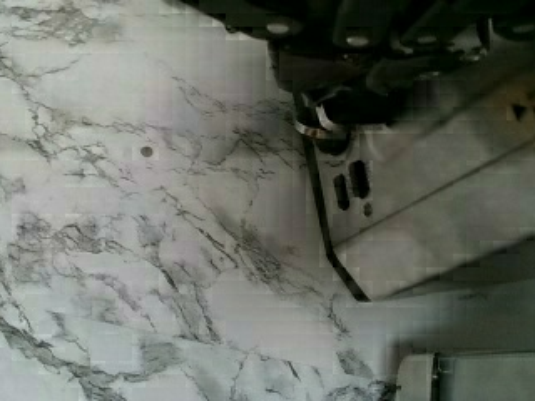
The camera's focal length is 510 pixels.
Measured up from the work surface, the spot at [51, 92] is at 0 cm.
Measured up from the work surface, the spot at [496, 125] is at 13 cm.
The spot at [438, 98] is 12 cm above the work surface.
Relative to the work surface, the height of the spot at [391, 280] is 5 cm.
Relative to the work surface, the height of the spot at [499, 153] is 13 cm.
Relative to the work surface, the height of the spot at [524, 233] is 12 cm.
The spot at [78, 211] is 0 cm above the work surface.
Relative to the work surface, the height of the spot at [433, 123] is 11 cm.
